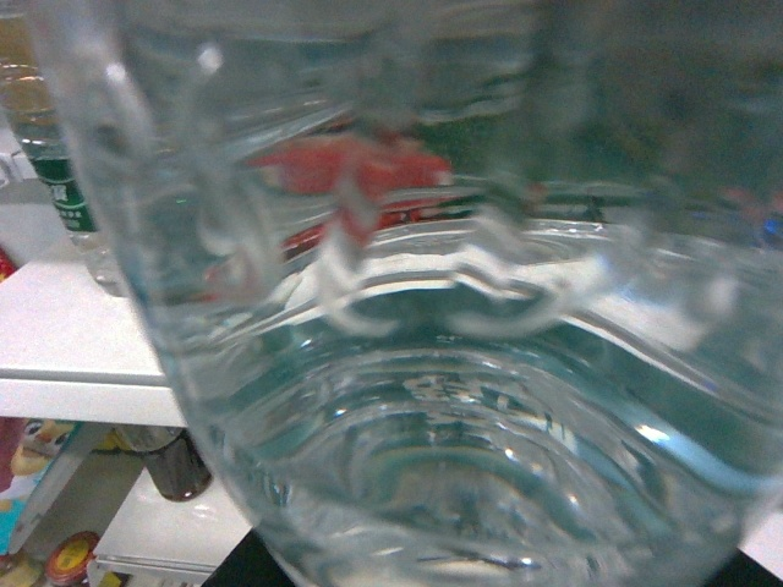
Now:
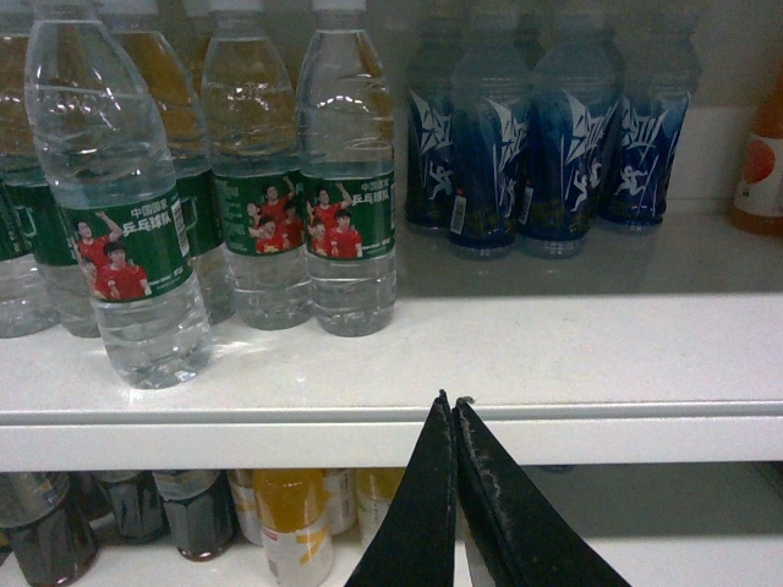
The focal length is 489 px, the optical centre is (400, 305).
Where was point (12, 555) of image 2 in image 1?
[147, 471]
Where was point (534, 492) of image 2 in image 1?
on the gripper
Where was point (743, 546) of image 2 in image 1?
out of view
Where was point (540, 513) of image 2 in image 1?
on the gripper
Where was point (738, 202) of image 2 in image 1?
out of view
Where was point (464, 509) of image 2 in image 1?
on the gripper
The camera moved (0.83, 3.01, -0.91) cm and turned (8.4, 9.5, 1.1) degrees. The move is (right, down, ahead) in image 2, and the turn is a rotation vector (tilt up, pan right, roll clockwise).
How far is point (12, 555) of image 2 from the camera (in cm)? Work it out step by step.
In image 1: (147, 471)
Lens distortion: small
Corrected for the turn = (147, 471) rotated by (-8.4, -9.5, -1.1) degrees = (15, 588)
Parallax in y = 588 - 555 = 33 px
Pixels from centre = 588 - 305 = 283 px
Depth = (focal length * move down - pixels from centre * move ahead) / parallax = (489 * 3.01 - 283 * (-0.91)) / 33 = (1471.89 - (-257.53)) / 33 = 1729.42 / 33 = 52.4 cm
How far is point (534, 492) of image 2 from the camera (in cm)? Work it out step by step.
In image 1: it moves with the camera, so can't triangulate
Estimated depth ~ 7.1 cm
